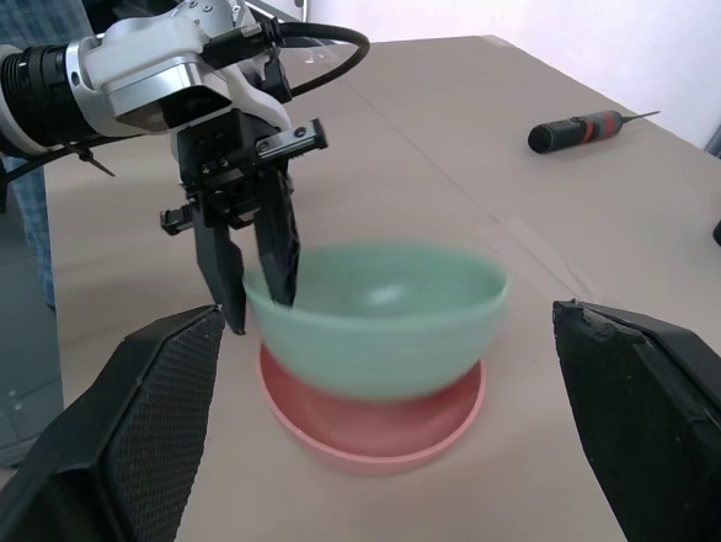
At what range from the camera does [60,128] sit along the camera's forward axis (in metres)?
0.264

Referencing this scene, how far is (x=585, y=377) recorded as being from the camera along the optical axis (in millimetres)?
88

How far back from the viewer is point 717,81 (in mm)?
797

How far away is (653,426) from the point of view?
69mm

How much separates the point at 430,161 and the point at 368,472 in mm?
370

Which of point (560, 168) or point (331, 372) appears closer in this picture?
point (331, 372)

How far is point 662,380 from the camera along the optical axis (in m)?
0.068

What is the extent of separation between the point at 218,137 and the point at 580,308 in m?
0.205

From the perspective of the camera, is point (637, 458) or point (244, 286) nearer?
point (637, 458)

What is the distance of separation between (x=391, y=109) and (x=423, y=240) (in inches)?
10.18

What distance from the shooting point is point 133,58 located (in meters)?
0.194

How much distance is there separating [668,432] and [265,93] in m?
0.261

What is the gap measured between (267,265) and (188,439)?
0.587ft

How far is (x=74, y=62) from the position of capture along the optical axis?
24.8cm

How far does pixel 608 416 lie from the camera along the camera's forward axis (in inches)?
3.17

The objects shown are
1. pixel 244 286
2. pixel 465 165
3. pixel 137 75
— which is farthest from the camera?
pixel 465 165

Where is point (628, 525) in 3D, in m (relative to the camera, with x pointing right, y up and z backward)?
(0.041, -0.039, -0.075)

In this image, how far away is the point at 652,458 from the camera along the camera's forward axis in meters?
0.070

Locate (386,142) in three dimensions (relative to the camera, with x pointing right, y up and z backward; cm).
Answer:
(3.1, 15.1, -56.6)

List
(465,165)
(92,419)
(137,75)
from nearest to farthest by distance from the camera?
(92,419) < (137,75) < (465,165)

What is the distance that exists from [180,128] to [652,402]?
9.16 inches

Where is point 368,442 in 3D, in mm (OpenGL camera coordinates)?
(5, -99, -281)

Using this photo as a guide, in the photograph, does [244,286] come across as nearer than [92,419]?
No
